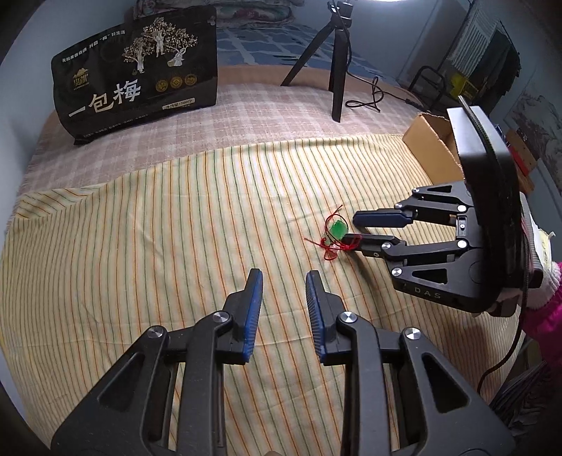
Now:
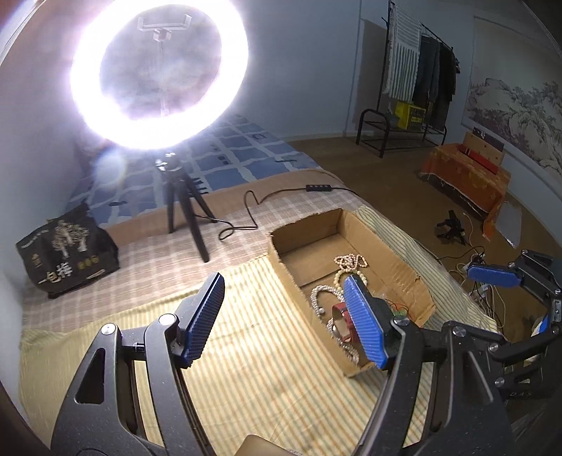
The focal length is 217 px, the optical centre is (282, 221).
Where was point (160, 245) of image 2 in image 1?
[276, 92]
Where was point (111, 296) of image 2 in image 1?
[206, 130]
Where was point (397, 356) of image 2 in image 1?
on the gripper
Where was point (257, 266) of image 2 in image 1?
[395, 141]
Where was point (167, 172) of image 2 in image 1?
[338, 16]
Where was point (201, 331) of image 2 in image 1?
on the gripper
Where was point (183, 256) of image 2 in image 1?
[313, 108]
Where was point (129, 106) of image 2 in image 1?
out of view
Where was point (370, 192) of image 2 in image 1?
hidden
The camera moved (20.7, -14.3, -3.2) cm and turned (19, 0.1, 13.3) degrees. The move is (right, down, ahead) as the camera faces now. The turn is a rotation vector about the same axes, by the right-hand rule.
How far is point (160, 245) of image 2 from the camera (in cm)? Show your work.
Same point in image 1: (276, 92)
Lens distortion: too large to triangulate
Estimated depth ≈ 40.0 cm
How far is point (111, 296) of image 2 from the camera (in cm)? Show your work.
Same point in image 1: (206, 130)
Lens distortion: too large to triangulate
Estimated depth ≈ 28.9 cm
